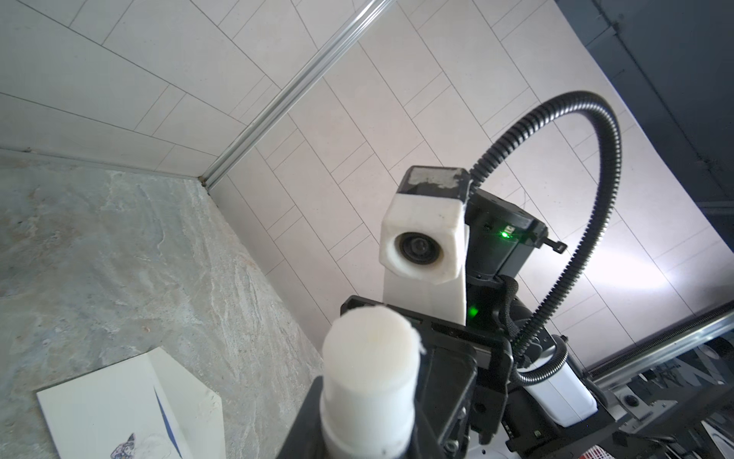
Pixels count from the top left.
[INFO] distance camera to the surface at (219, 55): 49.7 cm
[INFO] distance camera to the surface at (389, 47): 65.7 cm
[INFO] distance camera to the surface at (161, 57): 43.6 cm
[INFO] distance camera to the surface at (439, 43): 63.9 cm
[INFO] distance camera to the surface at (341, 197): 72.7 cm
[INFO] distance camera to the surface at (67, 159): 46.7 cm
